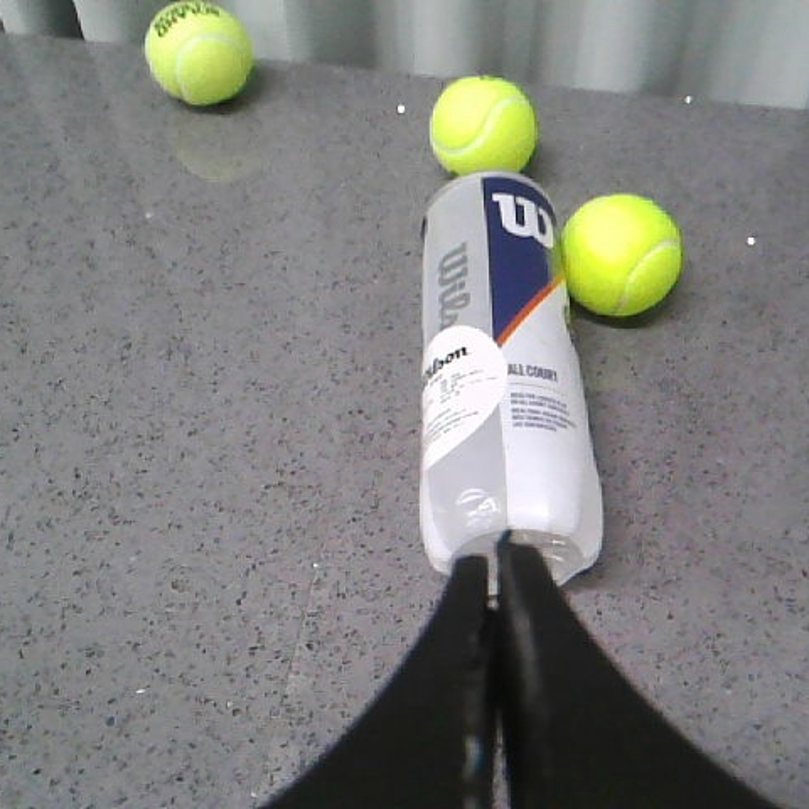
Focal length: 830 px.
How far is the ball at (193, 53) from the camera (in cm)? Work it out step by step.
Real size ≈ 6.7 cm
Edge pixels: (145, 53), (251, 53)
Apparent size = 251 - 145 = 106 px
Depth = focal length × real size / apparent size = 830 × 6.7 / 106 = 52.5 cm
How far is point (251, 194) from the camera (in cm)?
52.0
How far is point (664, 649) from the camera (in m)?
0.343
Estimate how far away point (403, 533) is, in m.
0.370
